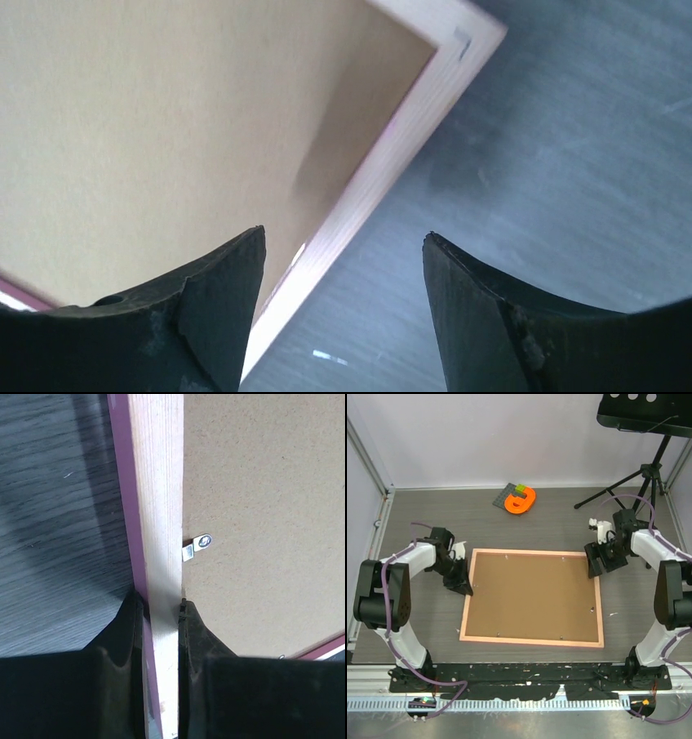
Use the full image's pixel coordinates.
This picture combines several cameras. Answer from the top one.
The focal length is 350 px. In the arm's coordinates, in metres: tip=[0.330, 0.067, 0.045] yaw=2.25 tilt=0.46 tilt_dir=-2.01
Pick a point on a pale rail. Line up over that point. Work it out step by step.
Pale rail: at (383, 163)
Going straight down, the gripper lands at: (356, 200)
Error right in the image ≈ 0.013 m
Error up in the image ≈ 0.021 m
Image right, in the arm's axes = (cos(yaw), sin(yaw)) = (cos(2.25), sin(2.25)) = (-0.628, 0.778)
Image up, in the arm's axes = (-sin(yaw), cos(yaw)) = (-0.778, -0.628)
Move = error right × image right + error up × image up = 0.013 × (-0.628, 0.778) + 0.021 × (-0.778, -0.628) = (-0.025, -0.003) m
New position = tip + move = (0.330, 0.067) + (-0.025, -0.003) = (0.305, 0.064) m
Distance to move = √((-0.025)² + (-0.003)²) = 0.025 m
Already lined up (within 0.02 m)? 0.025 ≥ 0.02, so no
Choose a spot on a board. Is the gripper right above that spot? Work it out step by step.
Board: at (163, 122)
Going straight down, the gripper lands at: (356, 200)
Error right in the image ≈ -0.104 m
Error up in the image ≈ 0.034 m
Image right, in the arm's axes = (cos(yaw), sin(yaw)) = (cos(2.25), sin(2.25)) = (-0.628, 0.778)
Image up, in the arm's axes = (-sin(yaw), cos(yaw)) = (-0.778, -0.628)
Move = error right × image right + error up × image up = -0.104 × (-0.628, 0.778) + 0.034 × (-0.778, -0.628) = (0.039, -0.102) m
New position = tip + move = (0.330, 0.067) + (0.039, -0.102) = (0.369, -0.035) m
Distance to move = √(0.039² + (-0.102)²) = 0.109 m
Lined up (within 0.02 m)? 0.109 ≥ 0.02, so no
